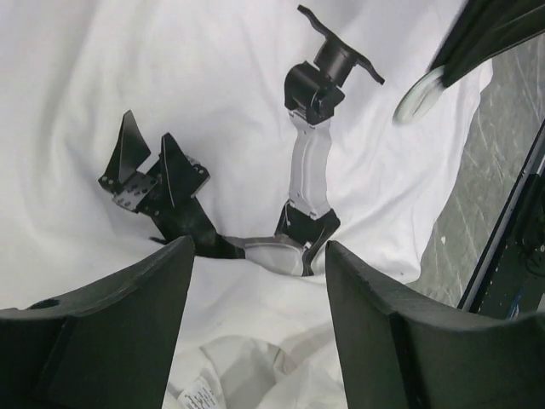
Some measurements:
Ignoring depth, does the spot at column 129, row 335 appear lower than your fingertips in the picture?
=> Yes.
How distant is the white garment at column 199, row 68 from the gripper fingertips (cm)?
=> 18.0 cm.
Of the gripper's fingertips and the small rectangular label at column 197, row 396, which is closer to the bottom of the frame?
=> The small rectangular label at column 197, row 396.
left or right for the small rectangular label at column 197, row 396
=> Left.
